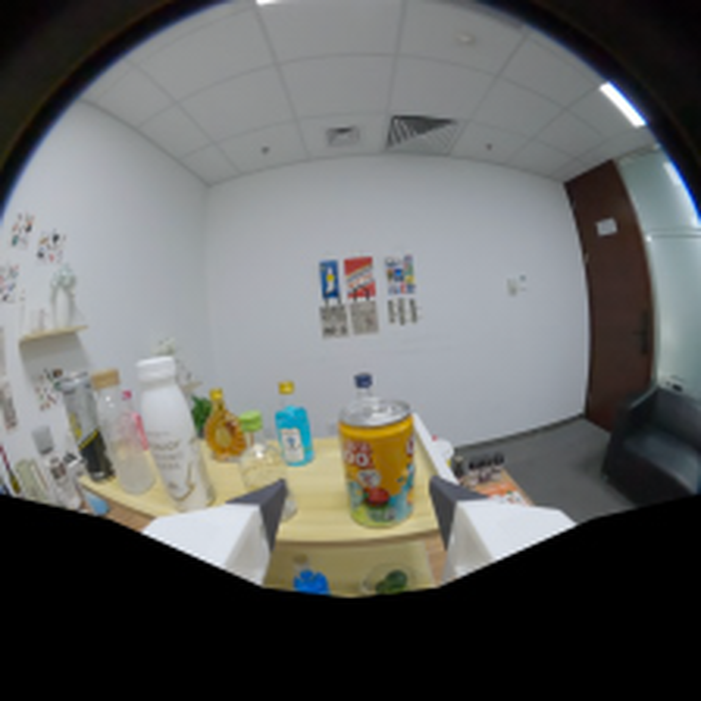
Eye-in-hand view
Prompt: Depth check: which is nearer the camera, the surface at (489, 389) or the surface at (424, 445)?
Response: The surface at (424, 445).

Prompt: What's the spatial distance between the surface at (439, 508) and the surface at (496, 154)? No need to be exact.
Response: 9 feet.

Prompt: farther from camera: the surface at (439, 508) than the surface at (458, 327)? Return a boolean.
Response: False

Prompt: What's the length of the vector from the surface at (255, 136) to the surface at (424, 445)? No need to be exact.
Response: 7 feet.

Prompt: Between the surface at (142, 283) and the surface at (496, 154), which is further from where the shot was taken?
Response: The surface at (496, 154).

